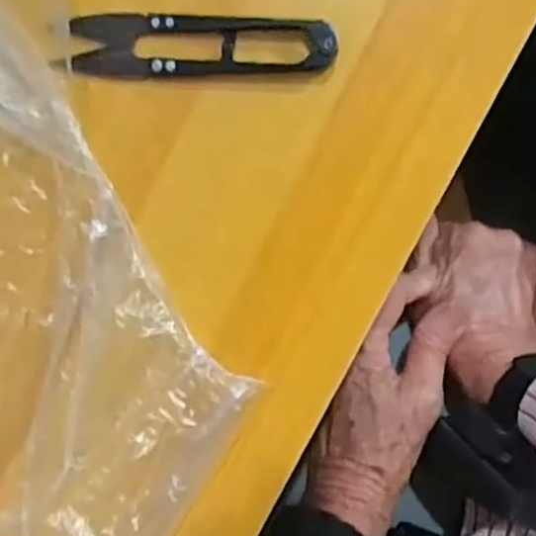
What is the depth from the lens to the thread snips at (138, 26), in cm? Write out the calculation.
Opposite edges: (52, 61), (335, 59)
True size across the line of sight ≈ 10.4 cm
Size in pixels = √((335 - 52)² + (61 - 59)²) = 283 px
Focal length ≈ 700 px
Depth = focal length · true size / size in pixels = 700 · 10.4 / 283 = 25.7 cm
